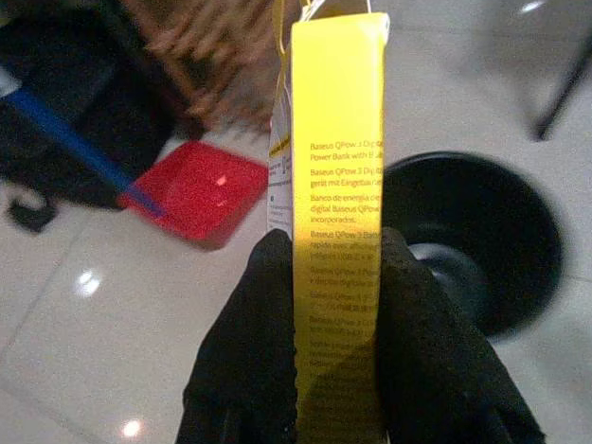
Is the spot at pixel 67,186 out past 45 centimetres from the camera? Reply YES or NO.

YES.

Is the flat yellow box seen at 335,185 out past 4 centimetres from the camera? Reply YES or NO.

YES.

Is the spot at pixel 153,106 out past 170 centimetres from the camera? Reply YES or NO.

NO.

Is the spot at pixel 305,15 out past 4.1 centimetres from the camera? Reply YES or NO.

YES.

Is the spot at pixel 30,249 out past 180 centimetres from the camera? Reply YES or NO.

NO.

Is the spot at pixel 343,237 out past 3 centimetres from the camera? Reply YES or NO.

YES.

